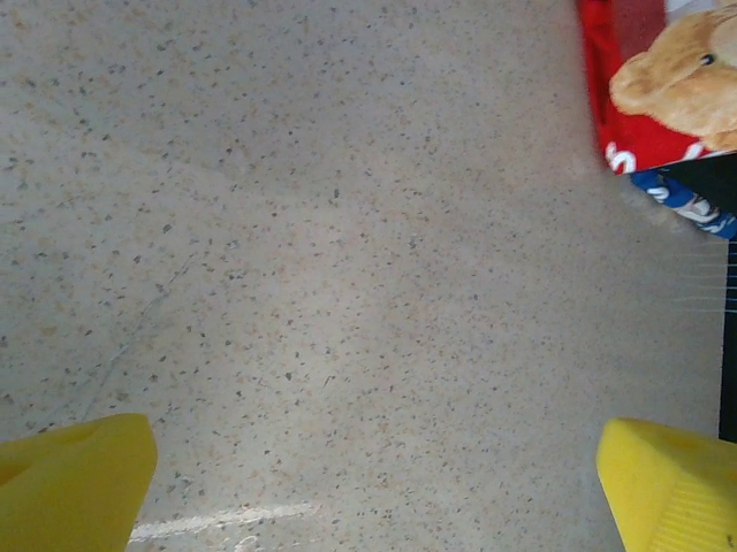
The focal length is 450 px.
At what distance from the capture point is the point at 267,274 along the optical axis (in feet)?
0.763

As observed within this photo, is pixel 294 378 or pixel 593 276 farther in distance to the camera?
pixel 593 276

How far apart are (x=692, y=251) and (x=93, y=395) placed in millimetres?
689

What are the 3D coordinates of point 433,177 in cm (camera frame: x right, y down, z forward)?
(4.4, -6.6, 30.4)

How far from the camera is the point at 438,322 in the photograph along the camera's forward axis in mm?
306

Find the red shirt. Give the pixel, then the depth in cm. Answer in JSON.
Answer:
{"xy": [645, 92], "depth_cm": 38.1}

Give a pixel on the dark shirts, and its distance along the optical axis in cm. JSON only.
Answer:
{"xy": [682, 198], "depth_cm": 49.5}

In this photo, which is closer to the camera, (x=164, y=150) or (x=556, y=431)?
(x=164, y=150)

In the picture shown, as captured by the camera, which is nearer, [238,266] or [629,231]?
[238,266]

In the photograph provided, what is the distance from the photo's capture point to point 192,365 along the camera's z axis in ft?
0.688

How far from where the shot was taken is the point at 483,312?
13.18 inches

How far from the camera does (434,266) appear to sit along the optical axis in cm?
30.4

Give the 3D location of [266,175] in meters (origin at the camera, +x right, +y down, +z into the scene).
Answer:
(-0.053, -0.052, 0.232)

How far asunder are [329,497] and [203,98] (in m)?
0.223

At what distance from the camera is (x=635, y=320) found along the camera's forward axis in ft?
1.605

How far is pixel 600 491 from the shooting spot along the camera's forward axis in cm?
44.2

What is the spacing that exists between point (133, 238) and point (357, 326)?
12.9cm

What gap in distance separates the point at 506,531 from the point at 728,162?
1.401ft

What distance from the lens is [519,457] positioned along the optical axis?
14.25 inches
